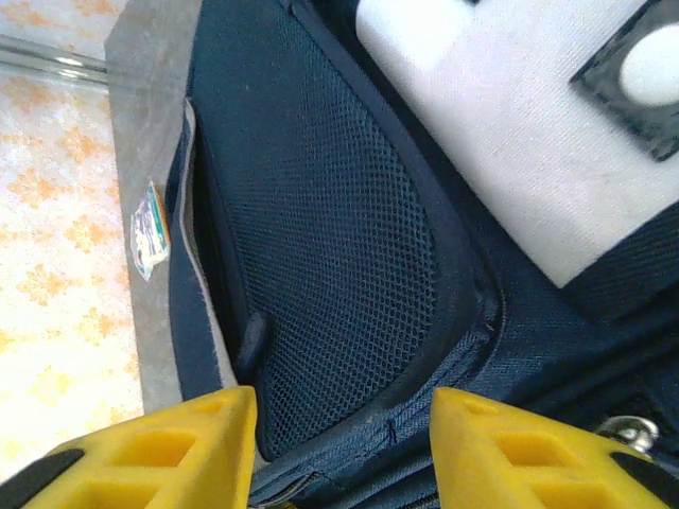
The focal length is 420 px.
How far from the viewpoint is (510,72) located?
10.7 centimetres

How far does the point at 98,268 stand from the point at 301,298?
61.5 cm

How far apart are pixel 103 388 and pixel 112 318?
0.105m

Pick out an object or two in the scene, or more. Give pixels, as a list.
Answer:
- mesh pocket (340, 265)

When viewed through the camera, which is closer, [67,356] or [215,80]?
[215,80]

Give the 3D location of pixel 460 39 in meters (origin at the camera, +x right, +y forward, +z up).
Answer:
(0.033, 0.116, 0.060)

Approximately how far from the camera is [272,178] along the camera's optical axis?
0.552 ft

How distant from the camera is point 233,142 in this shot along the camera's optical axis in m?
0.196

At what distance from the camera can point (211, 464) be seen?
6.4 centimetres

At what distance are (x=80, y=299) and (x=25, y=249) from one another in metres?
0.099

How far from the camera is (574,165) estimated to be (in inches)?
3.84

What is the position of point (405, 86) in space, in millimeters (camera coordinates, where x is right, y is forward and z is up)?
(20, 133, 53)

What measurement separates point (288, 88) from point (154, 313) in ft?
1.495

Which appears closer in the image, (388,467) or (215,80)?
(388,467)

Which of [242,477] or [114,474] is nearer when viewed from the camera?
[114,474]

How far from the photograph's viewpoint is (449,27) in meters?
0.118

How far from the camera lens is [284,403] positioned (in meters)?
0.135

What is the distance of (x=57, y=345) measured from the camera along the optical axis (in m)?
0.588
